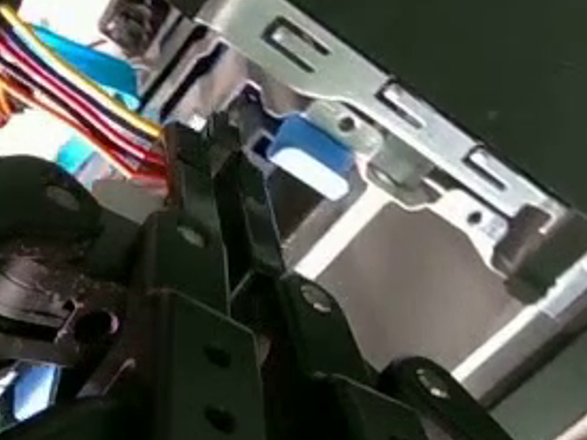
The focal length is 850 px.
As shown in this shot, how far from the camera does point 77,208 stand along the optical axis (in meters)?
0.11

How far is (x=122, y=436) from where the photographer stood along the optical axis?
8.3cm

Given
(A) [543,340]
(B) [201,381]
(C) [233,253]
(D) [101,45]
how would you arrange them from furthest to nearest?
(D) [101,45], (A) [543,340], (C) [233,253], (B) [201,381]

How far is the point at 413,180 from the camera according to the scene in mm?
185

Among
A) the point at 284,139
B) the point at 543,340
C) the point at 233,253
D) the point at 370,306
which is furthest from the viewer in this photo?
the point at 370,306

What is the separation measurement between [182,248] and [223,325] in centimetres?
1.9

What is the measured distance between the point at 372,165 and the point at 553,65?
41 millimetres

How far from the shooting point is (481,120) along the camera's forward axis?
158mm

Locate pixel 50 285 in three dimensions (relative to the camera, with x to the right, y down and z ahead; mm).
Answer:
(-32, 8, 107)

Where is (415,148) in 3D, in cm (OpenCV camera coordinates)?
(2.4, -1.5, 18.1)

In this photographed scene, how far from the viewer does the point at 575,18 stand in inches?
5.96

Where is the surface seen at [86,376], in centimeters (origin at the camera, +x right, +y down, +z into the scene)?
(-2.8, 2.1, 11.1)

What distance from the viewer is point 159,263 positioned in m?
0.11

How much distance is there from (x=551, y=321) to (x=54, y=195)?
4.67 inches

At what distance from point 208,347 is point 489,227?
107mm

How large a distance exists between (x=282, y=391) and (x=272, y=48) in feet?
0.21

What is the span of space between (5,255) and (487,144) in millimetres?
95

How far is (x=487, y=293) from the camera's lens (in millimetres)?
216

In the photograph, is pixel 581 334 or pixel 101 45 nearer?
pixel 581 334

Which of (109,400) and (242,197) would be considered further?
(242,197)

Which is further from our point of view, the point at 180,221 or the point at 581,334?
the point at 581,334

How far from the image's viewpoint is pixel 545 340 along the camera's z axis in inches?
7.49

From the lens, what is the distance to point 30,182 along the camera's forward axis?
0.11m
